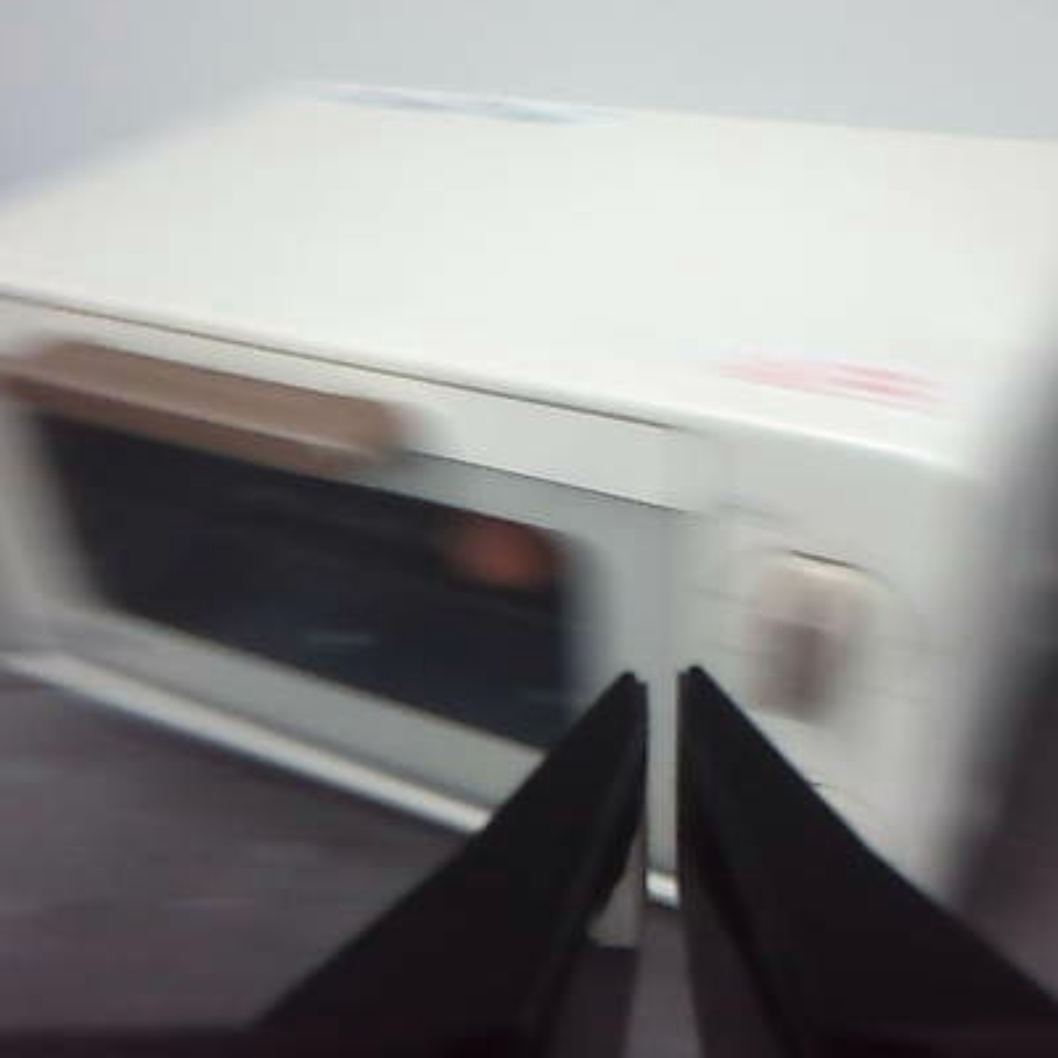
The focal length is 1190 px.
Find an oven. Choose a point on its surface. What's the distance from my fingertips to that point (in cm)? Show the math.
Where the fingertips would meet: pixel (665, 705), depth: about 12.3 cm
Oven: pixel (532, 427), depth: about 29.7 cm
Forward = object depth - fingertip depth = 29.7 - 12.3 = 17.4 cm
Right of the fingertips: about -3.2 cm
Down from the fingertips: about -2.8 cm
Total distance = sqrt(forward^2 + right^2 + down^2) = sqrt(17.4^2 + (-3.2)^2 + (-2.8)^2) = 17.9 cm
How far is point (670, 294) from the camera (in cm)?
32.8
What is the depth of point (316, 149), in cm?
44.9
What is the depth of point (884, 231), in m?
0.362
